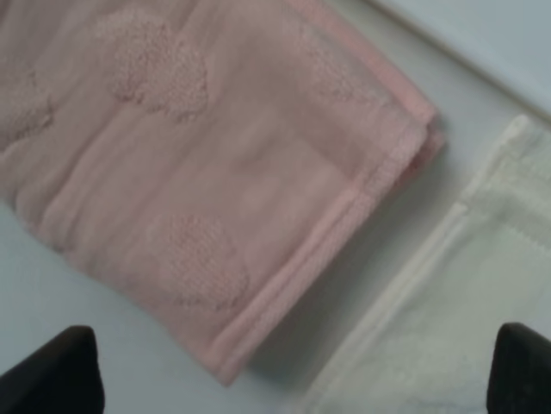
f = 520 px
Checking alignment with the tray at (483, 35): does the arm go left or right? Hmm, right.
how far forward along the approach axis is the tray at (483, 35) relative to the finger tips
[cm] That'd be 9.6 cm.
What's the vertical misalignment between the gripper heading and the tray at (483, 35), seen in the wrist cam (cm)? Should be 6.0 cm up.
